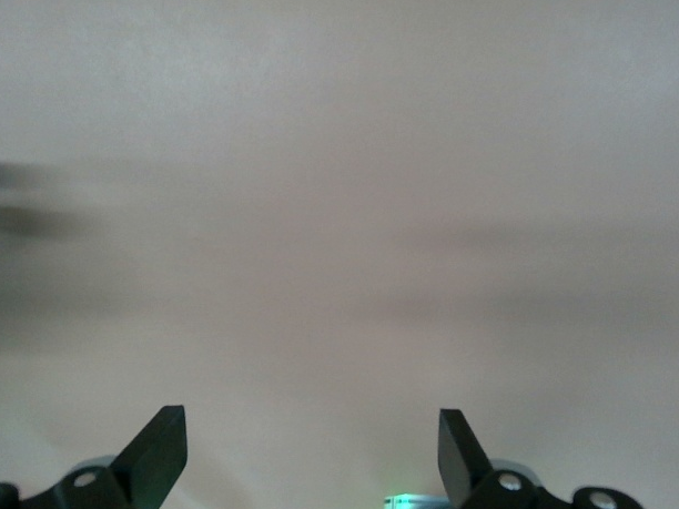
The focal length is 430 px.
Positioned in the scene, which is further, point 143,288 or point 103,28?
point 143,288

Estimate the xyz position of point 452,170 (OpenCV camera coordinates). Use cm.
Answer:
(13.0, -9.8, 49.7)

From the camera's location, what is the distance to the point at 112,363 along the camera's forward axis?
59.3 cm

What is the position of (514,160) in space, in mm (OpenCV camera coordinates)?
(200, -108, 490)

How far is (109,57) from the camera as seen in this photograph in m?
0.47

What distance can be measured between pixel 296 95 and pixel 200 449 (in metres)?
0.52

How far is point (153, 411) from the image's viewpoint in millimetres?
614

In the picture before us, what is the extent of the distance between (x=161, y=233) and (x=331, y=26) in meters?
0.31

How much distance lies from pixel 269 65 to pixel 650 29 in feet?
1.32

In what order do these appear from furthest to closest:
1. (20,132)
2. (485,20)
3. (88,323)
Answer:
1. (88,323)
2. (20,132)
3. (485,20)

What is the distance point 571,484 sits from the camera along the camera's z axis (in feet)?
2.04

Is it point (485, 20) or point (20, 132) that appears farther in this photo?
point (20, 132)

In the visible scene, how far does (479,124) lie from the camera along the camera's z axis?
48.0cm

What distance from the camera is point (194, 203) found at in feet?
1.71

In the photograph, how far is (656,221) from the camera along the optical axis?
500 millimetres

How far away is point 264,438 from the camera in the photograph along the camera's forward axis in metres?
0.62

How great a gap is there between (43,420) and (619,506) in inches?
29.73

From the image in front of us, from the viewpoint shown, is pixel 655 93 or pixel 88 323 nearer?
pixel 655 93

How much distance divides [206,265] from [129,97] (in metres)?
0.21

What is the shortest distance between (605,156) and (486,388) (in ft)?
1.07

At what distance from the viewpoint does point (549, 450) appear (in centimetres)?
60.5

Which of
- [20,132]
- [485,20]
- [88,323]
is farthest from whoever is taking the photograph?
[88,323]

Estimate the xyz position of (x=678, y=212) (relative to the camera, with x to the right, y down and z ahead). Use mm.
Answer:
(398, -50, 496)
